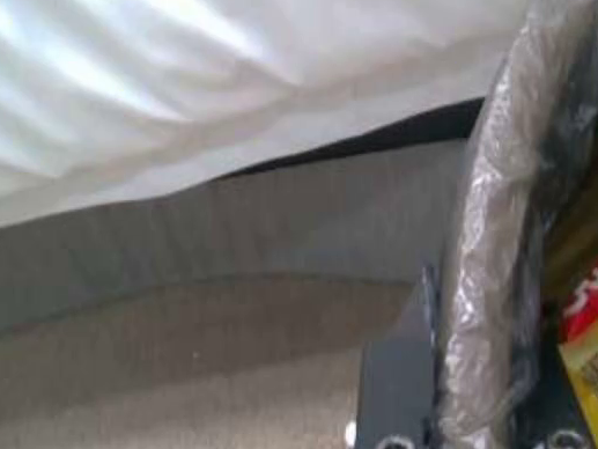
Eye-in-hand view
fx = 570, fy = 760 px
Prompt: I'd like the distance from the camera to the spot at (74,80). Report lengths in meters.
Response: Close to 0.405 m.

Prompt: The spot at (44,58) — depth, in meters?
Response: Roughly 0.402 m from the viewpoint.

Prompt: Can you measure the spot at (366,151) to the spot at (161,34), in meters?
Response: Estimated: 0.229 m.

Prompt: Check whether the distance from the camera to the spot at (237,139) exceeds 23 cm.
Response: yes

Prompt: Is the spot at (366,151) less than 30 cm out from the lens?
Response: no

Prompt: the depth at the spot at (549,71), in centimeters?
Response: 11.6 cm, roughly.

